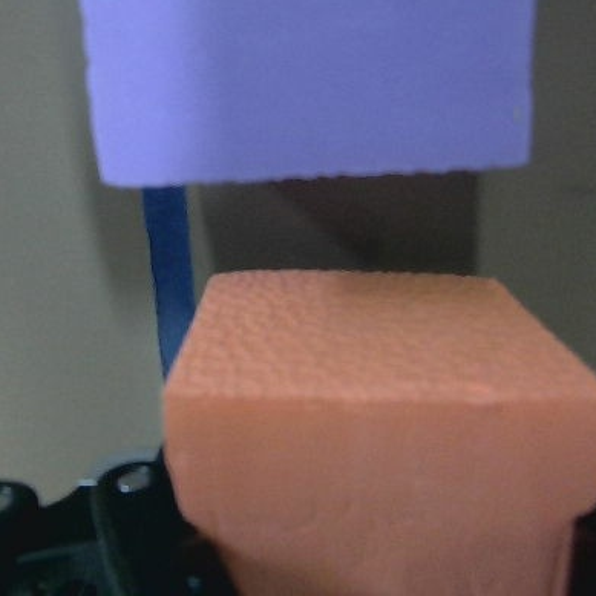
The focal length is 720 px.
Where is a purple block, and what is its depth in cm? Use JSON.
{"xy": [308, 17], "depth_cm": 9.3}
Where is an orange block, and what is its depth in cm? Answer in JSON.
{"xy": [382, 434], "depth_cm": 9.3}
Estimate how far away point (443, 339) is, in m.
0.114
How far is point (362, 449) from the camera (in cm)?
9.4
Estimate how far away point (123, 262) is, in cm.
17.2
